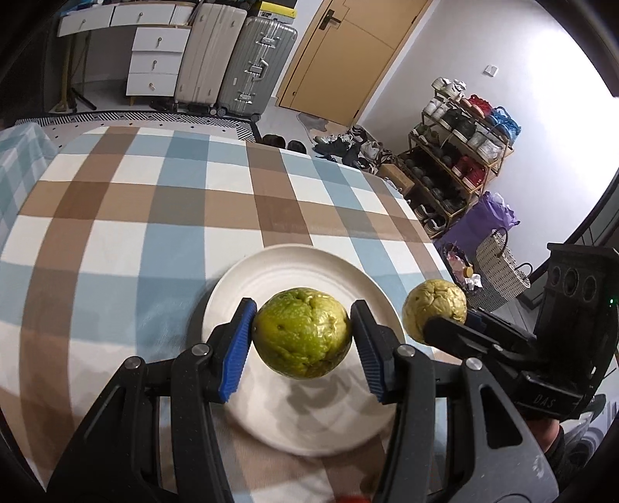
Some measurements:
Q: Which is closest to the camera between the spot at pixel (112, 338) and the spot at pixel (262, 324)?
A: The spot at pixel (262, 324)
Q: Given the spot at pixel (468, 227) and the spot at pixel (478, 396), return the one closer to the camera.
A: The spot at pixel (478, 396)
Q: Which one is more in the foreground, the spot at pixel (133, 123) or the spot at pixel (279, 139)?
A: The spot at pixel (133, 123)
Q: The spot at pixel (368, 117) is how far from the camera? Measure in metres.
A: Approximately 2.351 metres
